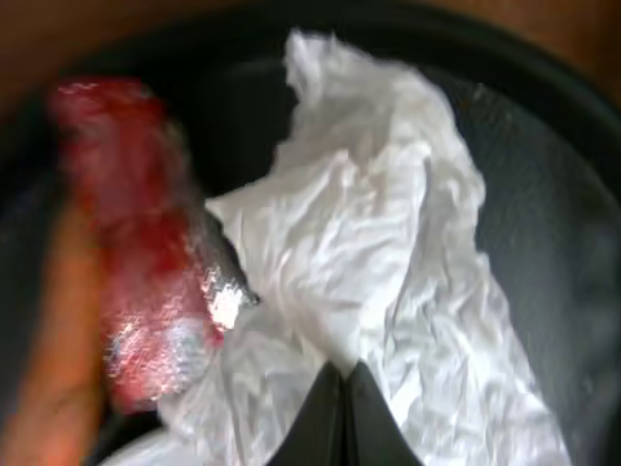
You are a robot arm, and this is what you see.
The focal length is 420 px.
Q: Looking at this frame, should the TCP go left to align with the blurred orange scrap? (Y/N)
A: Y
Q: What's the spacing between the jaw tips and the red wrapper?
A: 9.4 cm
Q: What is the depth gap between the gripper fingertips and the blurred orange scrap, along the approach direction only?
A: 4.6 cm
